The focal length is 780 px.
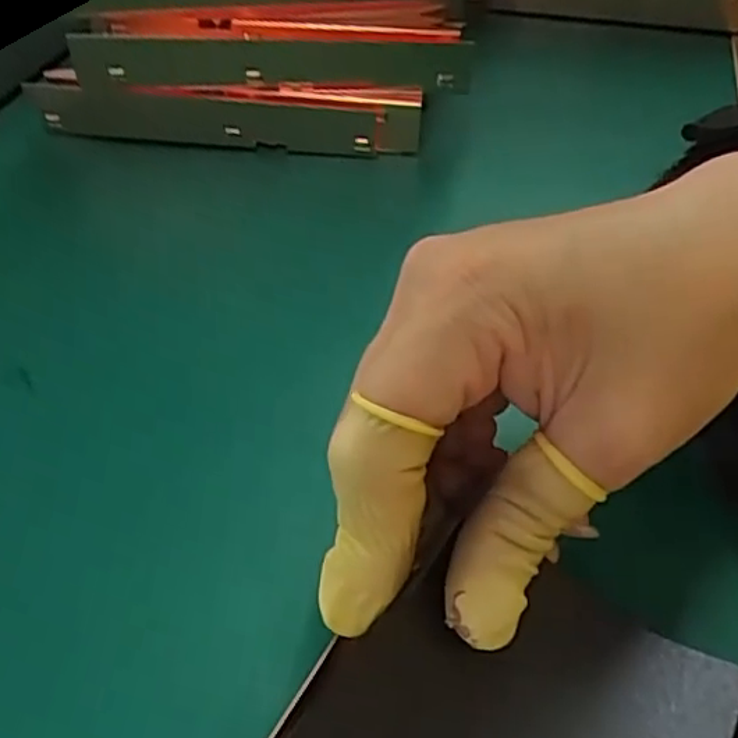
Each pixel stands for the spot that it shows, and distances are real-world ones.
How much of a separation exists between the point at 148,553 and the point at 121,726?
0.114m

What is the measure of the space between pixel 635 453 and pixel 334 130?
22.8cm

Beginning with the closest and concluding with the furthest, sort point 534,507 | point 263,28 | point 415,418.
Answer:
1. point 415,418
2. point 534,507
3. point 263,28

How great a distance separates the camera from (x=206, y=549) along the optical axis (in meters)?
0.506

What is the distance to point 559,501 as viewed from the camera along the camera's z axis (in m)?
0.165

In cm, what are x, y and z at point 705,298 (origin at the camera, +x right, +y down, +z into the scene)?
(6.9, -1.4, 16.0)

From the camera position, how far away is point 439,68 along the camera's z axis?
33.2 centimetres

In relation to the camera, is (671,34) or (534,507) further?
(671,34)

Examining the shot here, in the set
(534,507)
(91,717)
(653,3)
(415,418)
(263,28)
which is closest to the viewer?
(415,418)

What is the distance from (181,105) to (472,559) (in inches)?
9.80

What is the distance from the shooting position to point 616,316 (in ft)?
0.504

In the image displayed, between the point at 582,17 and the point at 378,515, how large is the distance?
0.400 m

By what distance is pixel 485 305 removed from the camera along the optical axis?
14.8cm

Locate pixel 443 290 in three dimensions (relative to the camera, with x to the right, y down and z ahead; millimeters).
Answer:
(14, -15, 150)

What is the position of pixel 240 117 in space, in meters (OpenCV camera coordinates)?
(-0.056, -0.109, 0.337)

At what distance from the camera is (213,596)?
1.678 feet

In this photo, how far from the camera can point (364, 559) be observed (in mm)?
153

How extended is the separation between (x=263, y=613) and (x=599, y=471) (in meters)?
0.396

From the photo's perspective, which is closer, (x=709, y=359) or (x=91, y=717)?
(x=709, y=359)

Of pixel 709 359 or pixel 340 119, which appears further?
pixel 340 119

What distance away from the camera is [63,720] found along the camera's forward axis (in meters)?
0.503

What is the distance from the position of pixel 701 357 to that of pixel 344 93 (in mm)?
226

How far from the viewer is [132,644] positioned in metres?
0.513
